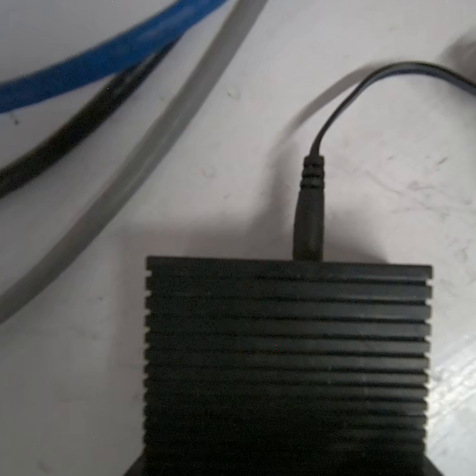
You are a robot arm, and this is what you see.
Suppose you tipped the photo onto its side so its top edge faced right. Which of the switch at (286, 347) or the black barrel plug at (310, 224) would sit nearer the right edge? Answer: The black barrel plug.
Suppose the black barrel plug at (310, 224) gets flicked horizontally so it crosses the whole picture before leaving. Does it go left or right? Answer: Left.
